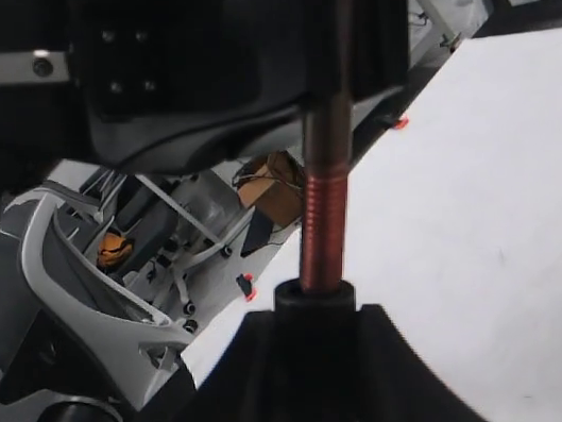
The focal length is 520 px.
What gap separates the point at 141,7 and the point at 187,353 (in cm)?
54.0

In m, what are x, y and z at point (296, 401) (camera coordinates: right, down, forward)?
(0.003, 0.037, 0.104)

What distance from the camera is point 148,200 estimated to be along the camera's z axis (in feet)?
6.536

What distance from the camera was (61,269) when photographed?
3.064 ft

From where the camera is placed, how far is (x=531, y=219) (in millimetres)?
412

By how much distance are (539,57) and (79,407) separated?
1.852 feet

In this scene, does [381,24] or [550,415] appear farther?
[550,415]

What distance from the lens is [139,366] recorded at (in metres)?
0.948

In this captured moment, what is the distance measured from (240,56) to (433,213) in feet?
1.416

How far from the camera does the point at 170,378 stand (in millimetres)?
588

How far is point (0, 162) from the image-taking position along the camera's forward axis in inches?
6.64

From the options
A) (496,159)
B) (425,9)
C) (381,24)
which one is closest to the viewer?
(381,24)

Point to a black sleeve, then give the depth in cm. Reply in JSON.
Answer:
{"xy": [314, 363], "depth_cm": 10.2}

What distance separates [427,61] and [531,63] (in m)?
1.641

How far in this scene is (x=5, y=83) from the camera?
14.5cm

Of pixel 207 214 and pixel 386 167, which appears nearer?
pixel 386 167

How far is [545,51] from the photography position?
554 millimetres

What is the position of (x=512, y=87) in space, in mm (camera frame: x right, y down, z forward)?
(255, -136, 554)
